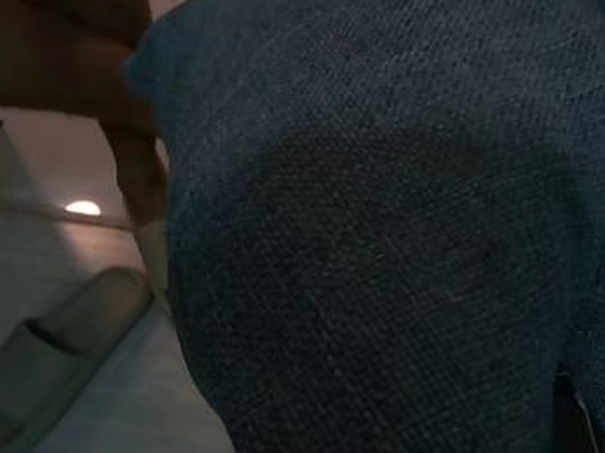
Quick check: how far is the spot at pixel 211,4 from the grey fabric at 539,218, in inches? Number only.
4
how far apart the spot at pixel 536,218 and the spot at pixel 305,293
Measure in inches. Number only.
1
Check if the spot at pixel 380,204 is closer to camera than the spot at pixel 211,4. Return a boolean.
true
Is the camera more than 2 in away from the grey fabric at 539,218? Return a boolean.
true
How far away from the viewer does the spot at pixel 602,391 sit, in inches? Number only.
4
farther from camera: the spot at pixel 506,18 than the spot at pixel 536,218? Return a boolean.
true
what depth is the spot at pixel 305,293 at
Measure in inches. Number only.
3
